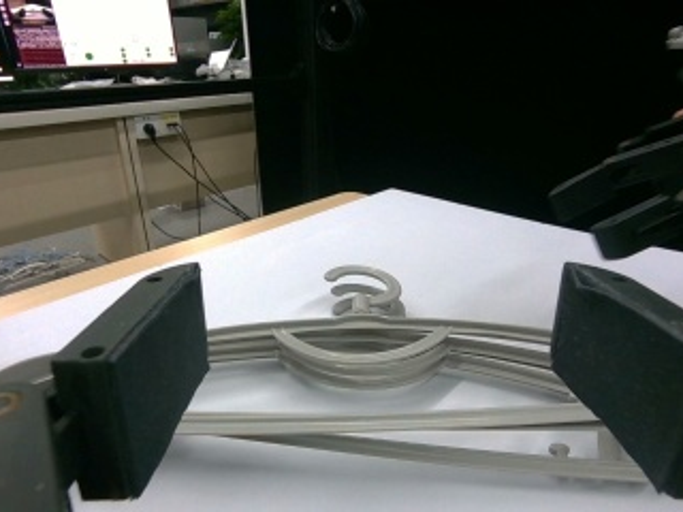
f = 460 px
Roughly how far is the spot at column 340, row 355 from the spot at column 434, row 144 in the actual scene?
96.9cm.
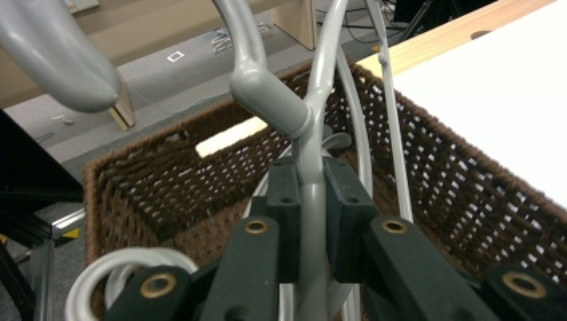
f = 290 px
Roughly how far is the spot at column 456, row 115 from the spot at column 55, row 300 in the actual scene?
136.6cm.
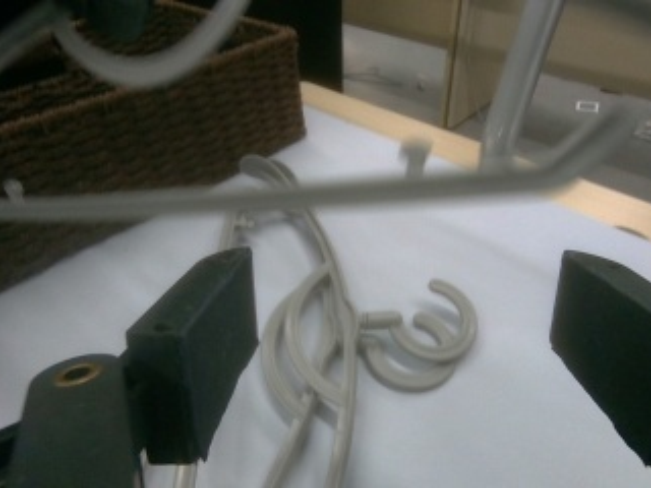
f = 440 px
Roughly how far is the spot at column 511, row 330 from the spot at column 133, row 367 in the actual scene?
29.6cm.
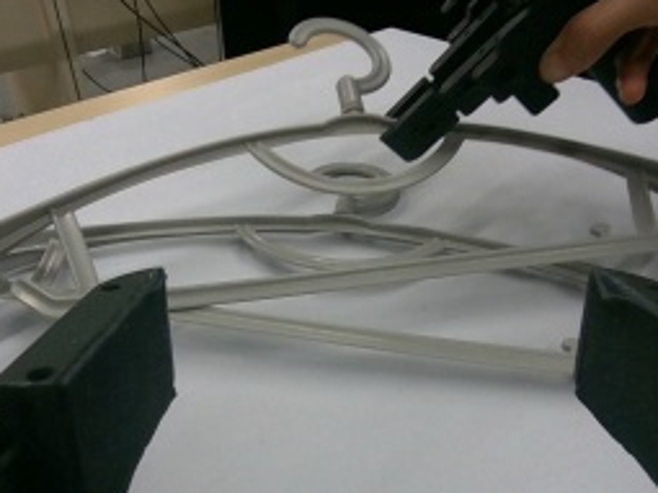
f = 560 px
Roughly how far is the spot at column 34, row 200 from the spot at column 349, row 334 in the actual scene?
24.5cm.
